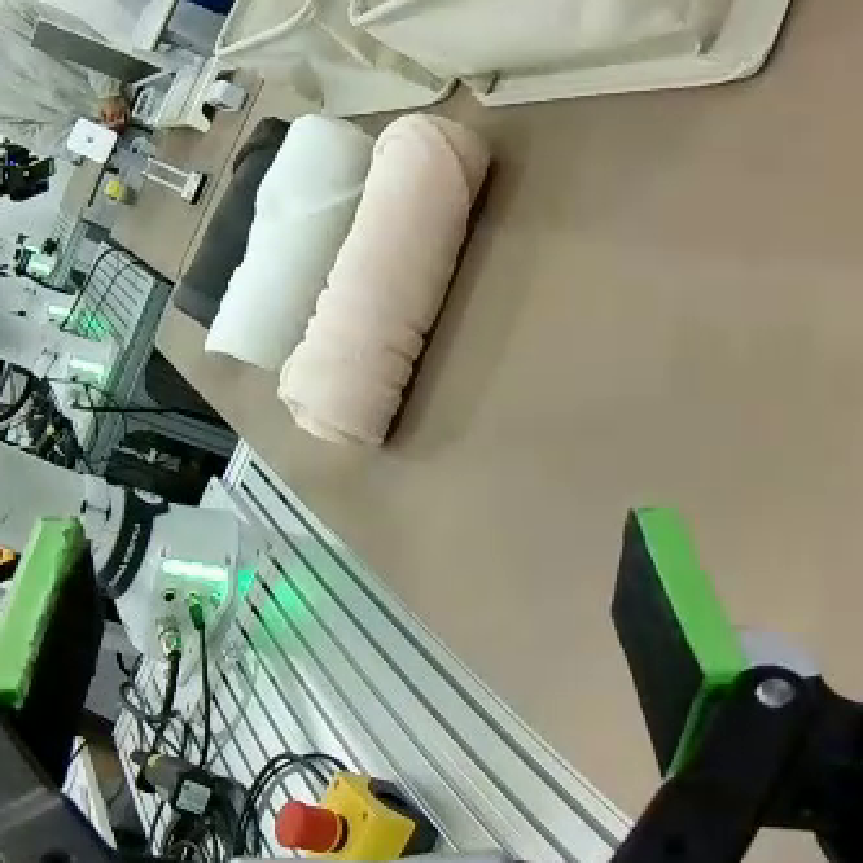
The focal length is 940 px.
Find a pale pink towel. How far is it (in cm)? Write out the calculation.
Location: (348, 371)
Opposite edges: (320, 437), (451, 122)
Size in the image = sqrt((451 - 320)**2 + (437 - 122)**2) = 341 px
Real size ~ 21.5 cm
Distance from the camera = focal length * real size / size in the image = 940 * 21.5 / 341 = 59.3 cm
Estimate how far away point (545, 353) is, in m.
0.492
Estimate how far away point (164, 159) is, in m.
2.699
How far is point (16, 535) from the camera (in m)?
0.935
